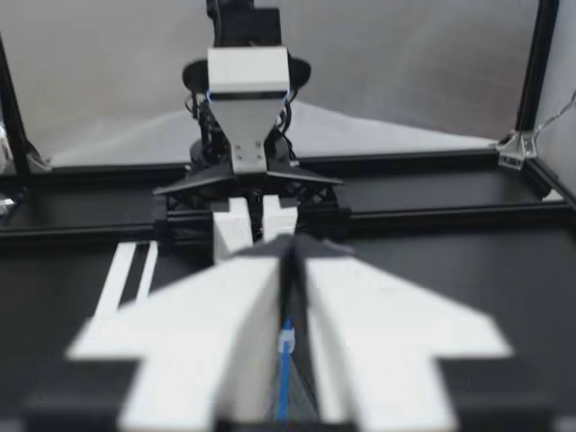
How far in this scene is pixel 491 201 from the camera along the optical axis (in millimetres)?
746

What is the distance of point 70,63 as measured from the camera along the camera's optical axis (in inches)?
37.61

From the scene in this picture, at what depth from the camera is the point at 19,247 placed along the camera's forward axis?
66.1 cm

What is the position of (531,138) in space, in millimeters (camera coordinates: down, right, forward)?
(-132, 377, 877)

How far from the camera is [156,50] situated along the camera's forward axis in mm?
953

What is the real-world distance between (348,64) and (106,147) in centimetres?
45.1

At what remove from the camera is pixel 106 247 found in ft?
2.159

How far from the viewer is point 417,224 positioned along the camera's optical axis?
69.3 cm

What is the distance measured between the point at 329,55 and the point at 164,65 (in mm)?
286

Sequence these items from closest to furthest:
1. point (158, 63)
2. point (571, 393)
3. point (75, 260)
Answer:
1. point (571, 393)
2. point (75, 260)
3. point (158, 63)

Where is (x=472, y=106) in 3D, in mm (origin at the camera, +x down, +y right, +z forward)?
(-219, 347, 1064)

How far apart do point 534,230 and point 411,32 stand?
0.468 meters

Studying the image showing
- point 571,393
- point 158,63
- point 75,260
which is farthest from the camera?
point 158,63

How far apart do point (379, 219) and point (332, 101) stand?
0.424 meters

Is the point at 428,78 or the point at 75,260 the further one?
the point at 428,78

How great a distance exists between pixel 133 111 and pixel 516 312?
0.722m

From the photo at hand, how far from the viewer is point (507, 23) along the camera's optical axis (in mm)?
988

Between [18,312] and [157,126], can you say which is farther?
[157,126]

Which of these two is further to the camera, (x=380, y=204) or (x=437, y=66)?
(x=437, y=66)

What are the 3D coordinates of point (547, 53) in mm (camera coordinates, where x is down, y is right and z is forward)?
(-251, 385, 839)

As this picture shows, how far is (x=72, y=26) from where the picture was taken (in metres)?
0.925

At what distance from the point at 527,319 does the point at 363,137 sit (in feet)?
1.692

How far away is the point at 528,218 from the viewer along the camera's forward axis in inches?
27.49
